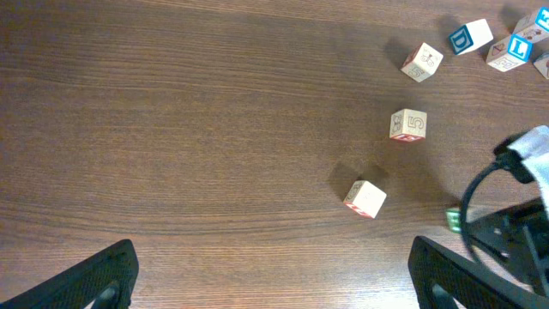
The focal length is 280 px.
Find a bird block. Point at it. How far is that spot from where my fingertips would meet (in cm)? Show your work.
Where the fingertips would meet: pixel (272, 253), depth ≈ 9.5 cm
Bird block: pixel (408, 120), depth ≈ 32.4 cm
Ahead = object depth − fingertip depth = 32.4 − 9.5 = 22.9 cm
Right of the fingertips ≈ 15.7 cm
Down from the fingertips ≈ -7.4 cm
Straight-line distance = √(ahead² + right² + down²) = √(22.9² + 15.7² + (-7.4)²) = 28.7 cm
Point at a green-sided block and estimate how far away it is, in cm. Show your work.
Position in the image: (452, 211)
Opposite edges: (452, 208), (453, 232)
Size in the image = √((453 − 452)² + (232 − 208)²) = 24 px
Physical size ≈ 3.0 cm
Distance = focal length × physical size / size in the image = 280 × 3.0 / 24 = 35.0 cm
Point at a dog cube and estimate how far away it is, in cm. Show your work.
Position in the image: (472, 35)
Opposite edges: (465, 24), (476, 49)
Size in the image = √((476 − 465)² + (49 − 24)²) = 27 px
Physical size ≈ 3.5 cm
Distance = focal length × physical size / size in the image = 280 × 3.5 / 27 = 36.3 cm
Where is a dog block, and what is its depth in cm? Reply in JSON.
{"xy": [533, 26], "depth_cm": 37.2}
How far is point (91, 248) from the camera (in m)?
0.29
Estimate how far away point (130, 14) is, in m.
0.33
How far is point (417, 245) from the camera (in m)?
0.09
